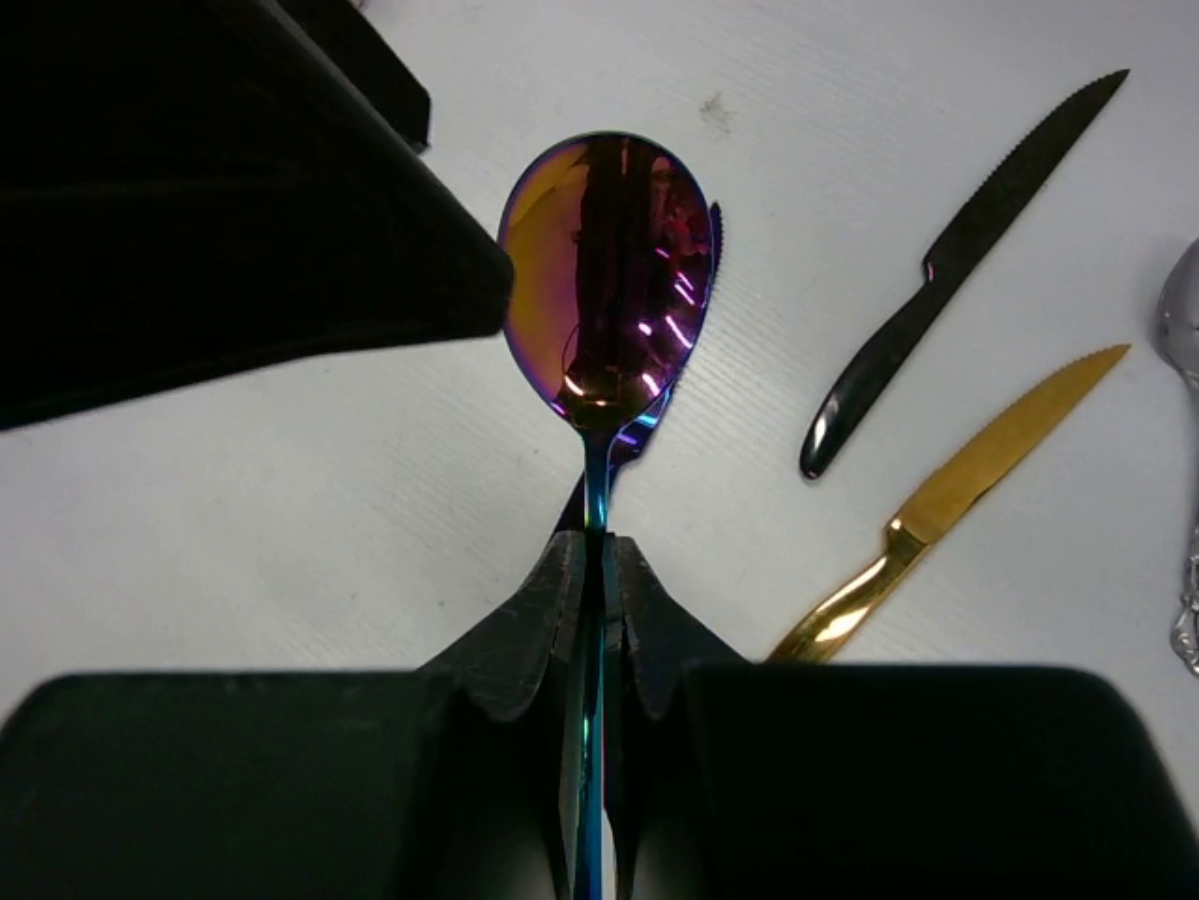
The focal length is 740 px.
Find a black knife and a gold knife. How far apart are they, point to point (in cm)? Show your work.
Black knife: pixel (980, 224), depth ≈ 29.6 cm
Gold knife: pixel (1025, 422), depth ≈ 28.1 cm
Difference across the image ≈ 8.1 cm
Depth difference = 29.6 - 28.1 = 1.5 cm
Distance = √(difference across the image² + depth difference²) = √(8.1² + 1.5²) = 8.2 cm
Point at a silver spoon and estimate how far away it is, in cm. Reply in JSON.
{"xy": [1181, 295], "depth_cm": 27.0}
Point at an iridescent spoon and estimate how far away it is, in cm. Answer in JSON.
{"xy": [606, 229], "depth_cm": 12.4}
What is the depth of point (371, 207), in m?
0.085
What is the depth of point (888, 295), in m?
0.300
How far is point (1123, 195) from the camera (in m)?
0.293
